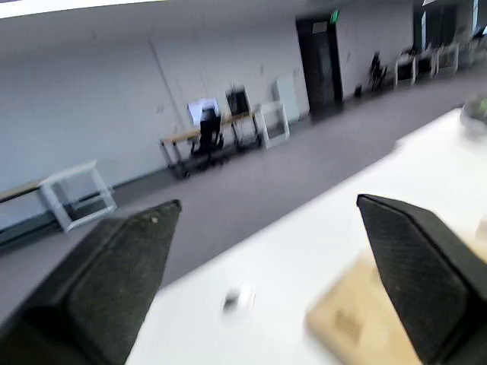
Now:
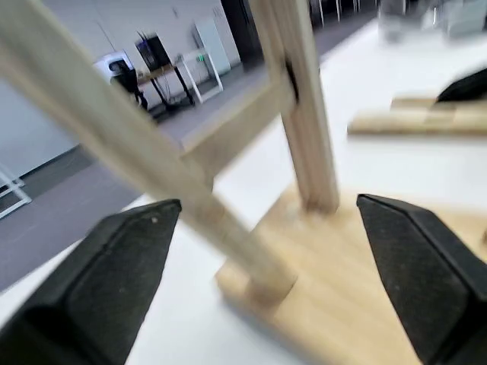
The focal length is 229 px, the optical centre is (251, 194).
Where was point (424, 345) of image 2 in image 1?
on the gripper
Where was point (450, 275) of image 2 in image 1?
on the gripper
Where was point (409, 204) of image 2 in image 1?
on the gripper
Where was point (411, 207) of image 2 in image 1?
on the gripper
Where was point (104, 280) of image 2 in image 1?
on the gripper
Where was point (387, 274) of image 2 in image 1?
on the gripper
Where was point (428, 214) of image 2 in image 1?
on the gripper
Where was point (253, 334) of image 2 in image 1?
out of view
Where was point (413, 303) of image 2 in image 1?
on the gripper
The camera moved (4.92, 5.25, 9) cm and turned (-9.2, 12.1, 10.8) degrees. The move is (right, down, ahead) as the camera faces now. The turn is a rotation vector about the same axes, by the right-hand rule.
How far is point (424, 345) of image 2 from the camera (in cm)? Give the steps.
Match in image 1: it moves with the camera, so can't triangulate
Depth by eye ≈ 6.1 cm
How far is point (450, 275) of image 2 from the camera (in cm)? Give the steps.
Match in image 1: it moves with the camera, so can't triangulate
Depth by eye ≈ 5.3 cm
